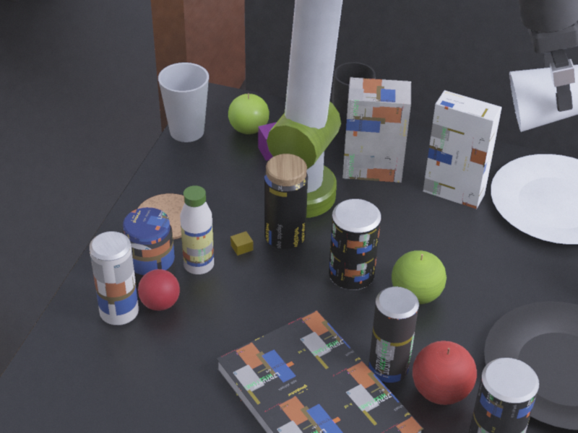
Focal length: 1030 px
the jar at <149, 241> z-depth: 1.41 meters
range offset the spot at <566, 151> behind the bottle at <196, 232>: 0.61 meters
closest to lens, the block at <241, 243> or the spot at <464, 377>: the spot at <464, 377>
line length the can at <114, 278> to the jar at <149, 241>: 0.09 meters
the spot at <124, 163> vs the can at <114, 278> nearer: the can at <114, 278>
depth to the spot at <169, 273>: 1.42 meters
